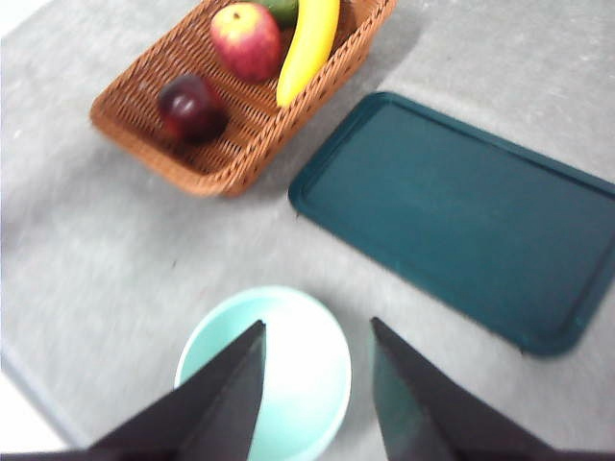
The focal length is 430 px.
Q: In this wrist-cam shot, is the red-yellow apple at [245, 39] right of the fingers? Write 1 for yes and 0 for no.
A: 0
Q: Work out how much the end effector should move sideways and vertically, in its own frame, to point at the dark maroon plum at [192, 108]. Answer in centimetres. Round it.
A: 12cm left / 3cm up
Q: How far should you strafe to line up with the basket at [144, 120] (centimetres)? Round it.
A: 18cm left
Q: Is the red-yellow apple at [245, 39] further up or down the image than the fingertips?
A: up
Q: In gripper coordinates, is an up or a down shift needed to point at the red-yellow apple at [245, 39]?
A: up
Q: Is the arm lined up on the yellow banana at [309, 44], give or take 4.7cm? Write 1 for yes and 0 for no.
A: 0
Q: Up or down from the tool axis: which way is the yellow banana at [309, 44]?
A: up
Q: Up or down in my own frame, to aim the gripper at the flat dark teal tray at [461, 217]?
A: down
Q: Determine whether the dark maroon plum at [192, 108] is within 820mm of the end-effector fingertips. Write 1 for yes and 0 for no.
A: 1
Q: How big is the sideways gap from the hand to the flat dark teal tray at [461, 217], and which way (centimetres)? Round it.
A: 12cm right
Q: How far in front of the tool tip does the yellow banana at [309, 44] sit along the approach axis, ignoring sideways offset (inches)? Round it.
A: 14in
